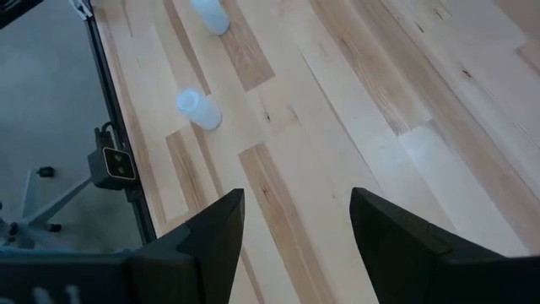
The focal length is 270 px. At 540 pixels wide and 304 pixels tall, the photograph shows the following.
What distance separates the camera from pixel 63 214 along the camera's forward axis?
1361 mm

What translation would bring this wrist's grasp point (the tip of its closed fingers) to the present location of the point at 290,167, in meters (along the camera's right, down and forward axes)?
(0.012, -0.002, 0.220)

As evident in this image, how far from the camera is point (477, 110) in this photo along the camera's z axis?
0.954 ft

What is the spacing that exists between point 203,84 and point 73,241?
1.359 m

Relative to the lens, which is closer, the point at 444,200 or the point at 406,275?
the point at 406,275

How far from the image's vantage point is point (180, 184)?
0.362 metres

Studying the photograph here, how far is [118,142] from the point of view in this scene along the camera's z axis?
407 millimetres

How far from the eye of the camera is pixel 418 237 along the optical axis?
0.213 feet

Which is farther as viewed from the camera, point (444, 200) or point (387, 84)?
point (387, 84)

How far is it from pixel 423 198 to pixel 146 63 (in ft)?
1.412

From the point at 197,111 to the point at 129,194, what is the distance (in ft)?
0.525

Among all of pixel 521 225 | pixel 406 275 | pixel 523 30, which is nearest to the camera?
pixel 406 275

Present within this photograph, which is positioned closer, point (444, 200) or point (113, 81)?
point (444, 200)

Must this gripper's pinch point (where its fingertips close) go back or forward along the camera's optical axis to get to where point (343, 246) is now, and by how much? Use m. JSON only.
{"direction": "forward", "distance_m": 0.184}

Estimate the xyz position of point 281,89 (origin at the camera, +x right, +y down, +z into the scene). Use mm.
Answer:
(12, -85, 357)

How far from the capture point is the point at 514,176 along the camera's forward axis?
268 mm

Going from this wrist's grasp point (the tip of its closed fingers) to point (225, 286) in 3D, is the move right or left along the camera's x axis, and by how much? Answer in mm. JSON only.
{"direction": "left", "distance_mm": 24}

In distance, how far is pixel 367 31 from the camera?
0.345m

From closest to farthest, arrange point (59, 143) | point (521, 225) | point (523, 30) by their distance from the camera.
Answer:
point (521, 225) < point (523, 30) < point (59, 143)

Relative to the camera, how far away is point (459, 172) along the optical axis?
0.922 feet

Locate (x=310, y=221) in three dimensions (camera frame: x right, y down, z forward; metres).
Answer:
(0.043, 0.076, 0.308)

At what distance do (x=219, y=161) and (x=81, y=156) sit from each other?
4.587 ft

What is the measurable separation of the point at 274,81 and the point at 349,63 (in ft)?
0.321

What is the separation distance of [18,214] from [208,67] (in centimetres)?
165.6

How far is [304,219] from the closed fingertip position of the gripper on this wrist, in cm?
21.0

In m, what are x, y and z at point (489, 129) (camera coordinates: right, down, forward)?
(0.228, -0.026, 0.283)

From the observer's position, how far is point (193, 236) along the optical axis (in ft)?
0.217
